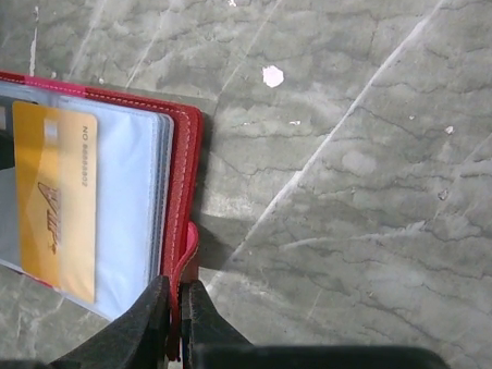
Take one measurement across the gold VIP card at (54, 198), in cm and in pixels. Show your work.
Physical size ≈ 8.4 cm
Endpoints: (54, 109), (54, 286)
Size in pixels = 286 − 109 = 177 px
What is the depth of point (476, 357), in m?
0.128
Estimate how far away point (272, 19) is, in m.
0.136
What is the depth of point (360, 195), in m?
0.135
